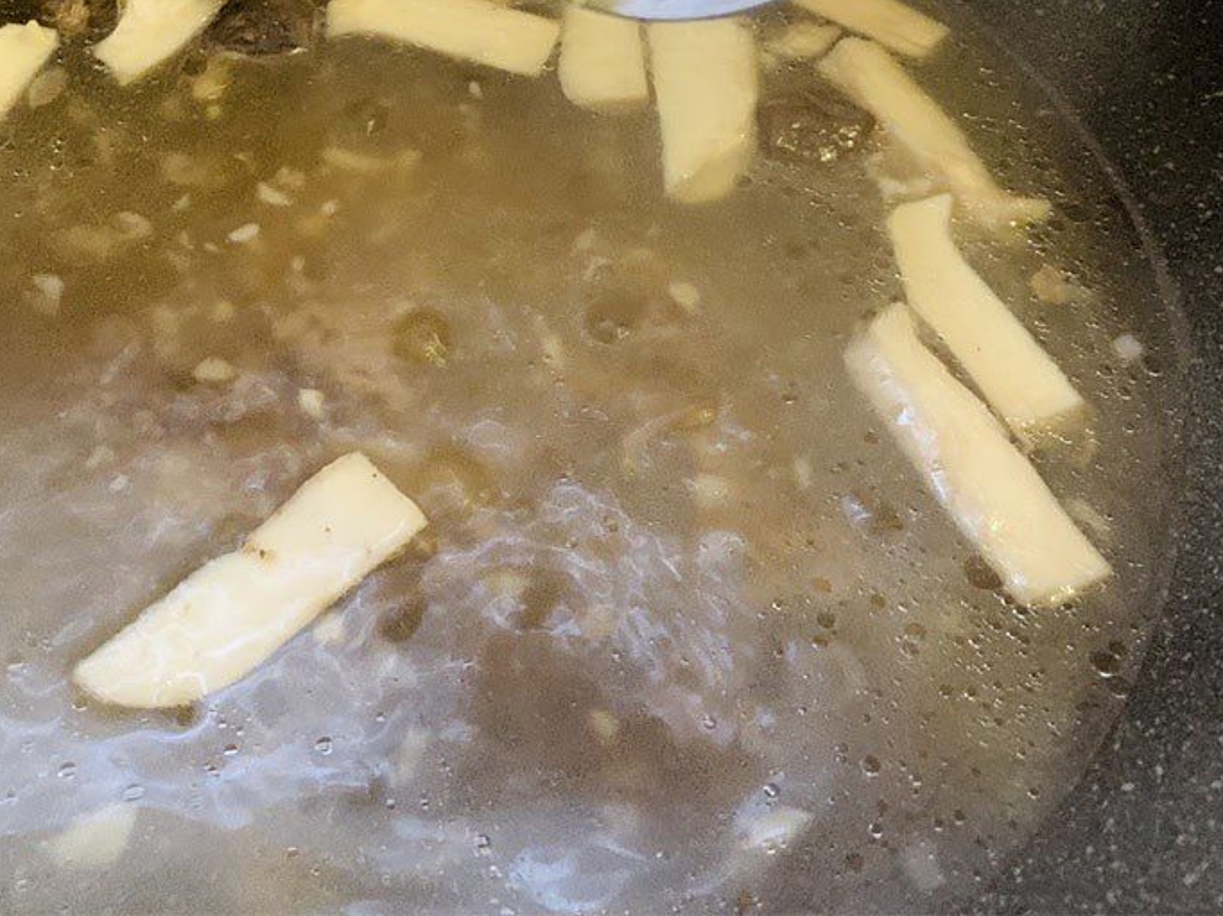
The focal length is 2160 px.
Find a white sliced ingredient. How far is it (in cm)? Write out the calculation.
Location: (257, 590)
Edges: (103, 701), (397, 490)
Size in the image = sqrt((397 - 103)**2 + (701 - 490)**2) = 362 px
Physical size ~ 5.7 cm
Distance from the camera = focal length * physical size / size in the image = 2160 * 5.7 / 362 = 34.0 cm
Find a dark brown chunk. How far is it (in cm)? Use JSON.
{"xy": [269, 18], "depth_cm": 41.9}
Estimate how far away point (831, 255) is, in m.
0.39
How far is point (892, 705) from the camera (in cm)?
33.5
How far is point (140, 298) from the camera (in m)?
0.38
